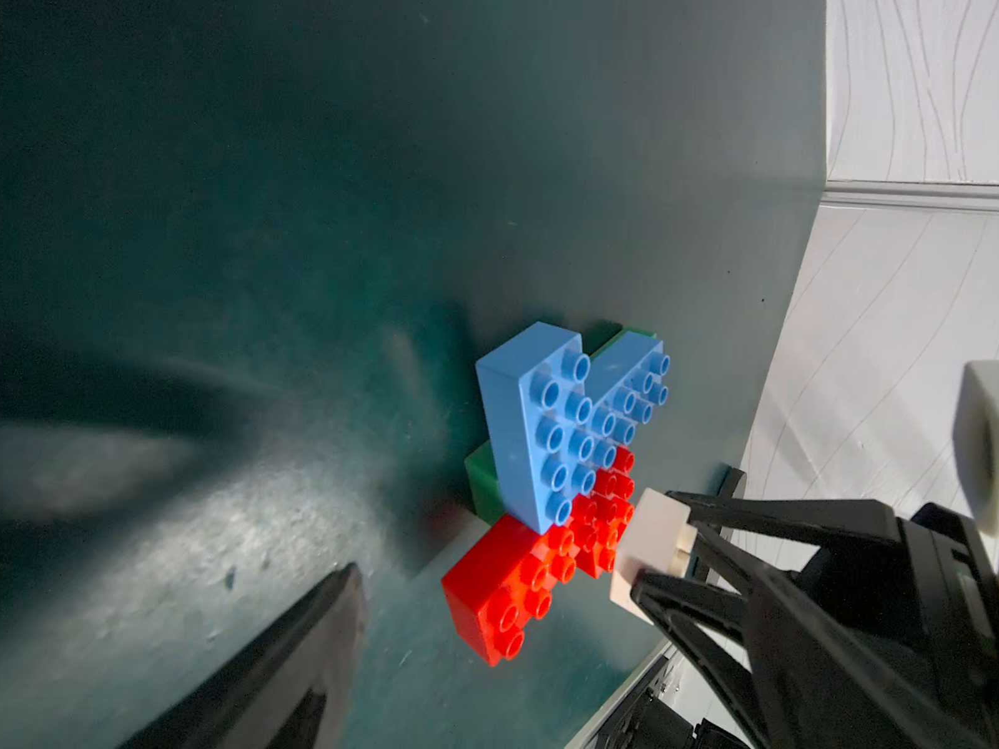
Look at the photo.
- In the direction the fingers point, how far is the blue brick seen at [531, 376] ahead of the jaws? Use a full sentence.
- The gripper's remaining advance to be level with the blue brick seen at [531, 376] is 0.049 m.
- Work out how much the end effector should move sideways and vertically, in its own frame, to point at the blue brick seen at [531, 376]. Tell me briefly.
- Move 0.008 m left and 0.028 m up.
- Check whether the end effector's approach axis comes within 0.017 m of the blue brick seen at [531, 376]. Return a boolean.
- False
